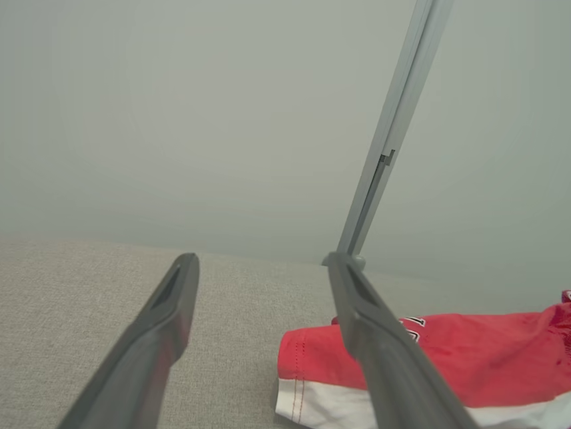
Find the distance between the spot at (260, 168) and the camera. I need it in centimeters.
approximately 67.7 cm
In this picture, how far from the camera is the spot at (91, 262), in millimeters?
approximately 356 mm
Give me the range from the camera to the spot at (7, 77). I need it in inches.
approximately 21.3 in
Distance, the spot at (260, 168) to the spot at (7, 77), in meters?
approximately 0.474 m
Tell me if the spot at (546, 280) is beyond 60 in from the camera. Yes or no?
no
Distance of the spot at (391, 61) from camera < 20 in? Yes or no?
no
